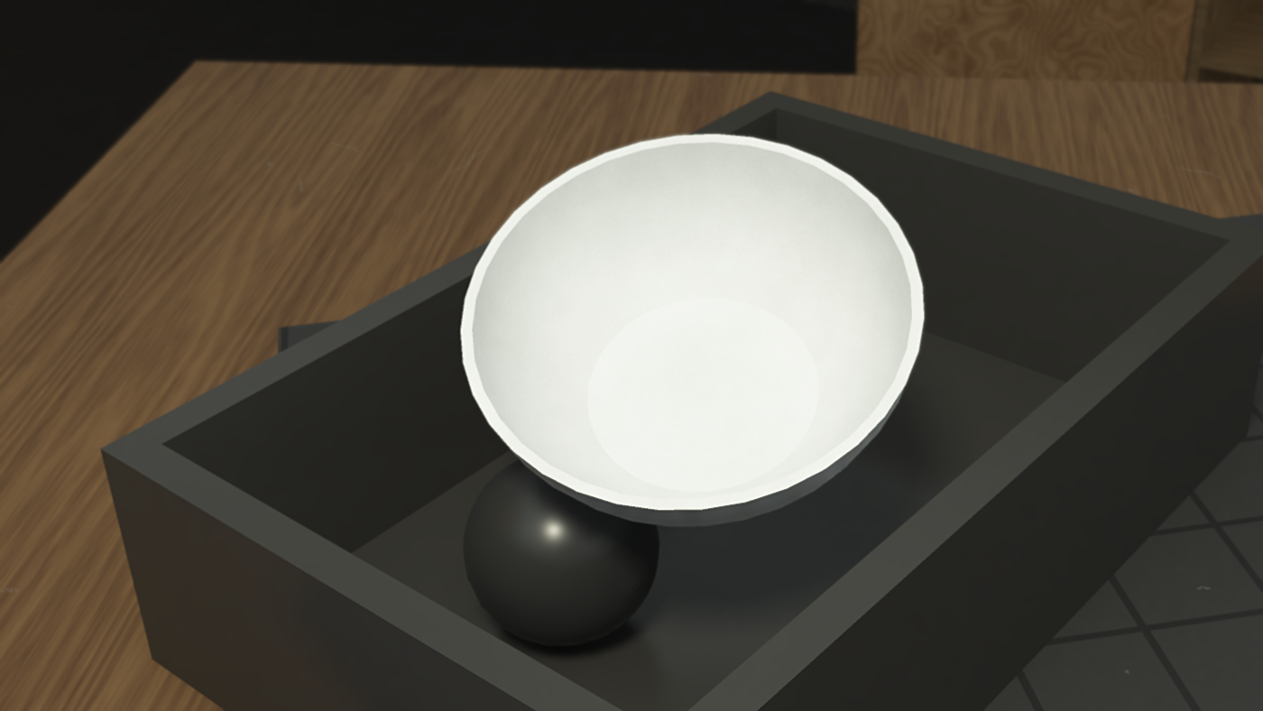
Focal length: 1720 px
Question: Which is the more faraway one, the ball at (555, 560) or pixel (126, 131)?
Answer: Pixel (126, 131).

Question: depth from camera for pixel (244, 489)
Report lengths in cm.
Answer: Roughly 49.4 cm.

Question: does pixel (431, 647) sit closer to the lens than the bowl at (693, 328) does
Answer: Yes.

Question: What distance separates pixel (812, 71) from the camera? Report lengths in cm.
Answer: Roughly 288.8 cm.

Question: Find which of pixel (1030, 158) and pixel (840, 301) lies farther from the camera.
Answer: Pixel (1030, 158).

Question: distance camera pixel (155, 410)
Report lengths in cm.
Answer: Roughly 62.0 cm.

